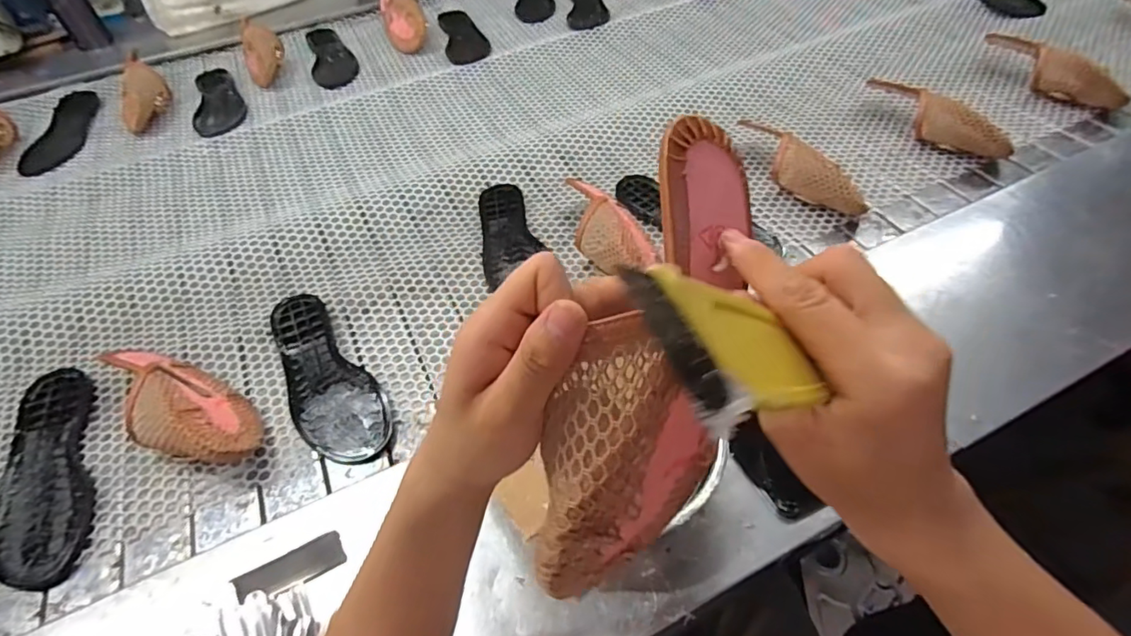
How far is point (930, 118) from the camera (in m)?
0.82
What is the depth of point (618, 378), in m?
0.22
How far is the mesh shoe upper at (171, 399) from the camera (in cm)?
60.8
